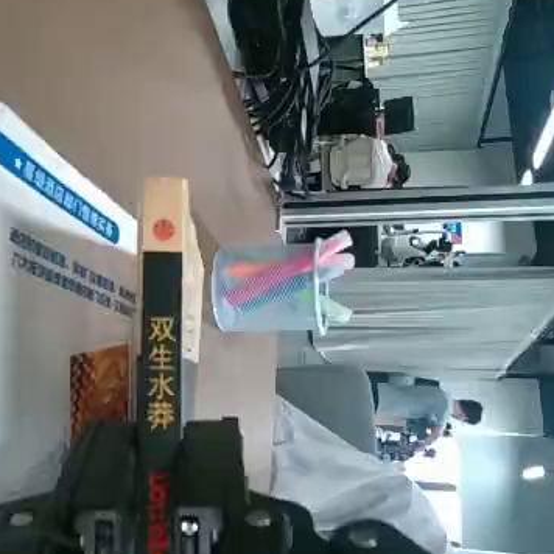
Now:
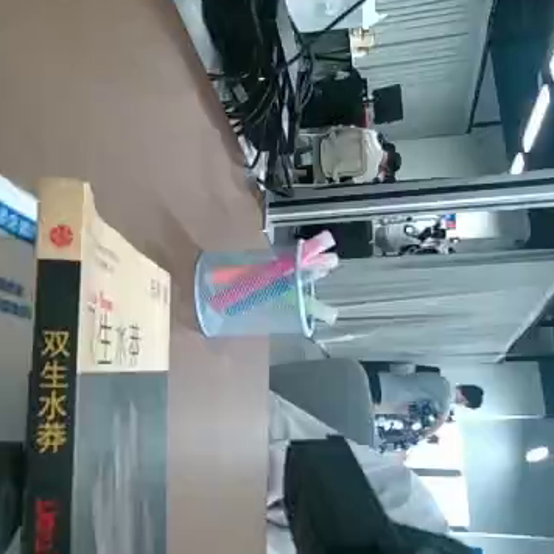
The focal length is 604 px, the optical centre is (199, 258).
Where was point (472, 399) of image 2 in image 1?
[470, 414]
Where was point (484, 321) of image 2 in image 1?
[486, 336]
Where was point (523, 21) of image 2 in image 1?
[538, 38]
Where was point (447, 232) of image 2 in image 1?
[453, 246]
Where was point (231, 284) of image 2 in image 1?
[247, 279]
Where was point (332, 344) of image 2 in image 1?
[331, 352]
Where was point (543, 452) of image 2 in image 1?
[540, 470]
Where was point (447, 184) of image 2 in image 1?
[457, 193]
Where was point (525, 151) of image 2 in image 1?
[534, 168]
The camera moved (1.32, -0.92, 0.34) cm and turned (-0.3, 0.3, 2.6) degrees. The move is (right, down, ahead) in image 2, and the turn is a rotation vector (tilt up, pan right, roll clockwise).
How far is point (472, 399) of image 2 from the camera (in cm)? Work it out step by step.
Match in image 1: (470, 414)
Lens distortion: small
Corrected for the turn = (470, 414) rotated by (0.3, -0.3, -2.6) degrees = (473, 398)
Disparity in x = 473 - 472 = 1 px, too small to triangulate
Depth by eye ~ 492.0 cm
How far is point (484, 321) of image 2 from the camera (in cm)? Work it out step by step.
Match in image 1: (486, 336)
Lens distortion: small
Corrected for the turn = (486, 336) rotated by (0.3, -0.3, -2.6) degrees = (485, 320)
Disparity in x = 485 - 484 = 1 px, too small to triangulate
Depth by eye ~ 564.3 cm
